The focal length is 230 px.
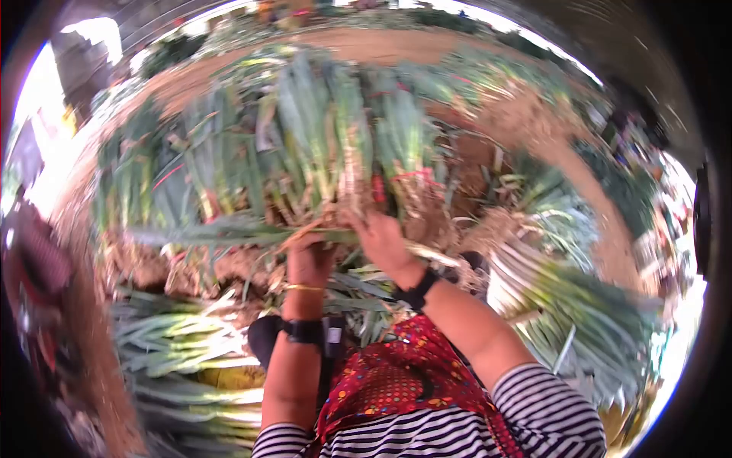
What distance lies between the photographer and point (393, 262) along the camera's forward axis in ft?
1.109

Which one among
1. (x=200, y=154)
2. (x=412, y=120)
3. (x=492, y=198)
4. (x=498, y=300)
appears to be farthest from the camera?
(x=492, y=198)

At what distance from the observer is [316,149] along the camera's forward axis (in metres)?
0.864

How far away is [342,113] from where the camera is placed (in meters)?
0.861

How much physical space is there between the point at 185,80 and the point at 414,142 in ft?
9.230

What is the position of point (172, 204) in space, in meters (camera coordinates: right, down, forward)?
(-0.781, -0.079, 0.766)

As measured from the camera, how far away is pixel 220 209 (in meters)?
0.805

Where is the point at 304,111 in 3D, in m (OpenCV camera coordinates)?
(-0.207, -0.446, 0.845)

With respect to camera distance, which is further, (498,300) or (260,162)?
(260,162)

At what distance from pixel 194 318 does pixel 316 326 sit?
0.757 meters

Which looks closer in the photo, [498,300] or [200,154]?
[498,300]

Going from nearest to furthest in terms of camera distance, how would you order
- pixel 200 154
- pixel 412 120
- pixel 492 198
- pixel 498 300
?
1. pixel 498 300
2. pixel 200 154
3. pixel 412 120
4. pixel 492 198

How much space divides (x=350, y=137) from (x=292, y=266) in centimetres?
64.8

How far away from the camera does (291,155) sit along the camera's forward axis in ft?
3.026

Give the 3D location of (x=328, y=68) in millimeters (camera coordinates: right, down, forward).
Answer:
(-128, -718, 908)

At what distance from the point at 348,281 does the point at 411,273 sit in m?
0.508

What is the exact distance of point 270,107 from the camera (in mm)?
973

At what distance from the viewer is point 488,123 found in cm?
153.2

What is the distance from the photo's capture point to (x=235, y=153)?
859mm

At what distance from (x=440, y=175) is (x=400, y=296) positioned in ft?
3.038

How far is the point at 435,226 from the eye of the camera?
0.952 meters

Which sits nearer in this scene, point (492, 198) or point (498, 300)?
point (498, 300)

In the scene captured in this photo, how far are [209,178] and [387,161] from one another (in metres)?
0.741
